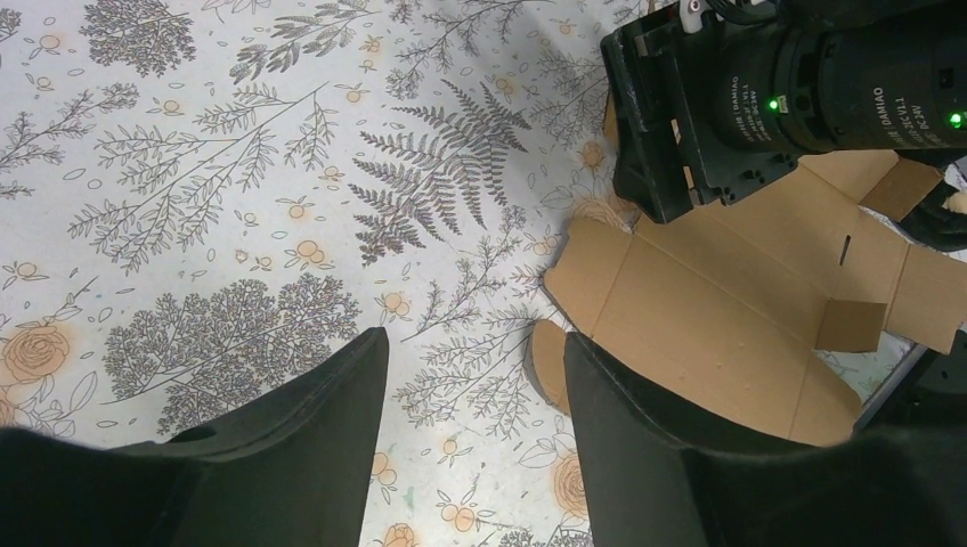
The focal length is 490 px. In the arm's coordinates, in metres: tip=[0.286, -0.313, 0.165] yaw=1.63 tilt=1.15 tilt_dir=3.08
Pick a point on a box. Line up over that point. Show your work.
Box: at (777, 276)
Where the gripper would land: (411, 375)
Error right in the image ~ 0.283 m
Error up in the image ~ 0.082 m
Image right, in the arm's axes = (cos(yaw), sin(yaw)) = (cos(1.63), sin(1.63)) = (-0.059, 0.998)
Image up, in the arm's axes = (-sin(yaw), cos(yaw)) = (-0.998, -0.059)
Move = error right * image right + error up * image up = 0.283 * (-0.059, 0.998) + 0.082 * (-0.998, -0.059) = (-0.099, 0.278) m
Goal = tip + move = (0.286, -0.313) + (-0.099, 0.278) = (0.187, -0.035) m
Length of the move = sqrt((-0.099)**2 + 0.278**2) = 0.295 m
Lined up before the move (within 0.02 m)? 0.295 >= 0.02, so no
